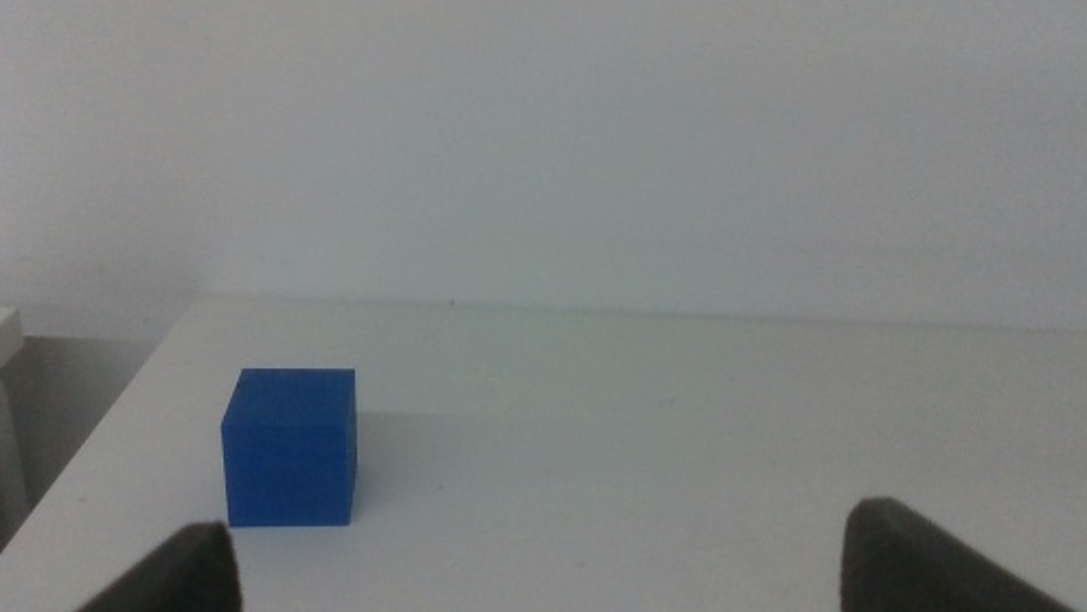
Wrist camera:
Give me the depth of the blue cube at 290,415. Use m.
0.420 metres

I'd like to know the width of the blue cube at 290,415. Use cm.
5.4 centimetres

